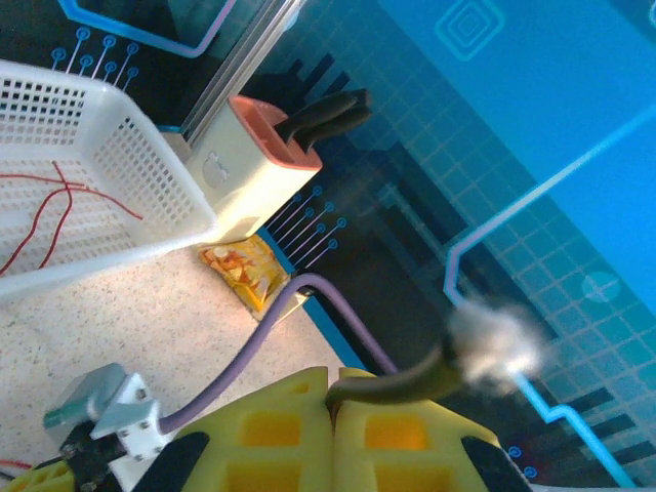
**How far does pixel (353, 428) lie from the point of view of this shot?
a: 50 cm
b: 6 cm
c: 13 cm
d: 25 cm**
b: 6 cm

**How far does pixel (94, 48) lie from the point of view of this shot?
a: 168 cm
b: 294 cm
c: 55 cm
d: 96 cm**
c: 55 cm

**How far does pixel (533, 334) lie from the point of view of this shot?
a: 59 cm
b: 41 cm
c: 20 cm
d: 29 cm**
a: 59 cm

